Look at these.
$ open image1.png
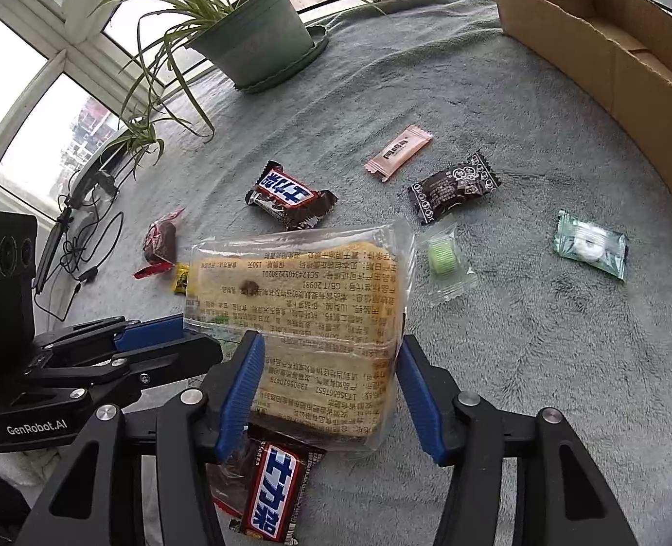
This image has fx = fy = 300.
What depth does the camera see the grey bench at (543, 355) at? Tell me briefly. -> 106 millimetres.
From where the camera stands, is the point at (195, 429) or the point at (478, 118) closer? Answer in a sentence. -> The point at (195, 429) is closer.
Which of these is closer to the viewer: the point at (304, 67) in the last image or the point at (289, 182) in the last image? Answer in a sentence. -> The point at (289, 182) in the last image is closest.
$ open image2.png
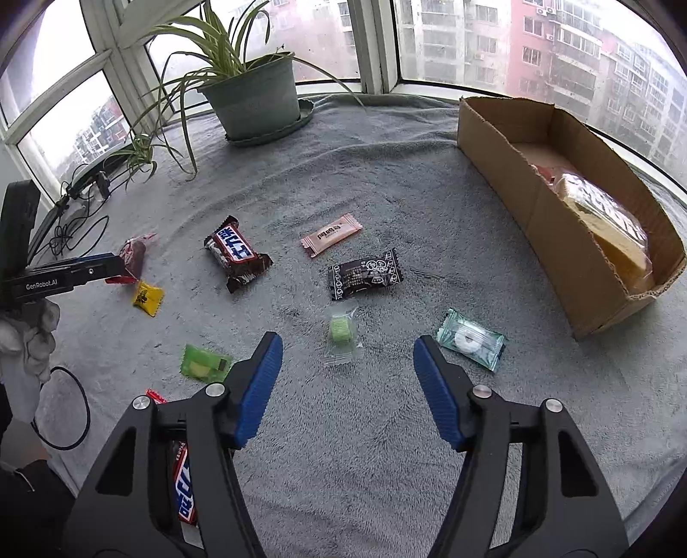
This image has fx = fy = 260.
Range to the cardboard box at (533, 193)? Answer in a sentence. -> It's 151 millimetres away.
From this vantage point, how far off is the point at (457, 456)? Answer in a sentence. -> The camera is 110 millimetres from the point at (457, 456).
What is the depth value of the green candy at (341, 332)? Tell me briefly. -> Approximately 160 millimetres.
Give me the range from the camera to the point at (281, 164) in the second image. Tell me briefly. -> Around 289 millimetres.
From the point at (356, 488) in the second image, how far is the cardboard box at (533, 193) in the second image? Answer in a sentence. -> The distance is about 222 millimetres.
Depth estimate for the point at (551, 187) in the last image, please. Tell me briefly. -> About 128 millimetres from the camera.
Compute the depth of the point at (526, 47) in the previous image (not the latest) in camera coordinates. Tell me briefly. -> Approximately 164 millimetres.
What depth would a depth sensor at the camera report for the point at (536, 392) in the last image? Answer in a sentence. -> It's about 119 millimetres away.
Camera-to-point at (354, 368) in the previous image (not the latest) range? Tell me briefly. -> 107 millimetres or so.
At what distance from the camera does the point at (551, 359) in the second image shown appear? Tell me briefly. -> Roughly 127 millimetres.
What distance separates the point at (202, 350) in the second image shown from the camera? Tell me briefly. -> Estimated at 169 millimetres.
